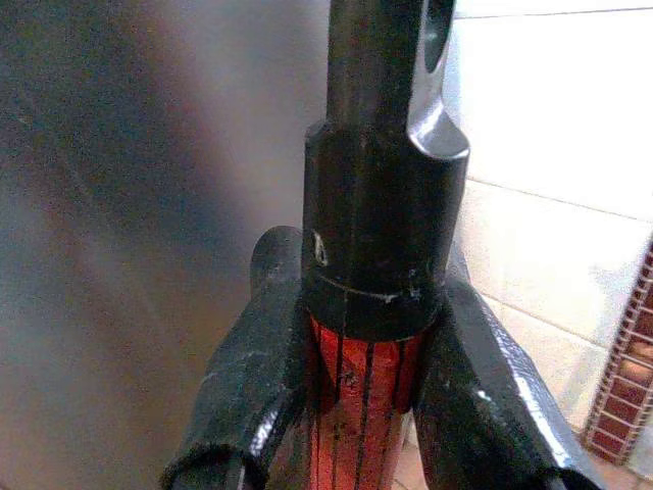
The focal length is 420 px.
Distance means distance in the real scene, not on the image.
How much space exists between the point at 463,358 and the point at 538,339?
2.457ft

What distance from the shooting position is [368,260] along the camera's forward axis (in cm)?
5.8

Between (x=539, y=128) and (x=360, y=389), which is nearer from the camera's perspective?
(x=360, y=389)

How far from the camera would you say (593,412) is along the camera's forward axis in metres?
0.702

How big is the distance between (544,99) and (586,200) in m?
0.140

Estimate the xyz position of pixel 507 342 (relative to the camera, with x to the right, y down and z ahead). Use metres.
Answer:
(0.027, 0.015, 0.063)

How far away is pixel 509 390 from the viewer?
0.057m

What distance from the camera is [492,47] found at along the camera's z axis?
1.681ft

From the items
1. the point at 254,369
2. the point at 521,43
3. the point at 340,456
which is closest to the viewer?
the point at 254,369

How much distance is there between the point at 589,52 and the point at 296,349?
521mm

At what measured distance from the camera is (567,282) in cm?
61.0

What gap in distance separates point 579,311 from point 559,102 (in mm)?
317

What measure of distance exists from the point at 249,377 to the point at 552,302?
2.288 feet

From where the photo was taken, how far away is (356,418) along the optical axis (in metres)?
0.076

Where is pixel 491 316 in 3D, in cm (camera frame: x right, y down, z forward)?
(2.6, 1.2, 6.8)

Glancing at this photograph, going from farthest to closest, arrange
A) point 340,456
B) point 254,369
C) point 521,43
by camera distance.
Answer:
point 521,43, point 340,456, point 254,369

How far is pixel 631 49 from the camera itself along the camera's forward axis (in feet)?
1.362

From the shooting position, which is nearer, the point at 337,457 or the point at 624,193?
the point at 337,457

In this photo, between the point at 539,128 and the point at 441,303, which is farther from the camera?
the point at 539,128

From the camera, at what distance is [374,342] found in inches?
2.55

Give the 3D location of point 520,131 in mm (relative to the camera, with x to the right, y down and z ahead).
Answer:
(250, -145, 542)

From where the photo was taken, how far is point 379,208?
0.182ft

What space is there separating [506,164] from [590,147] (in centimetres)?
11.1
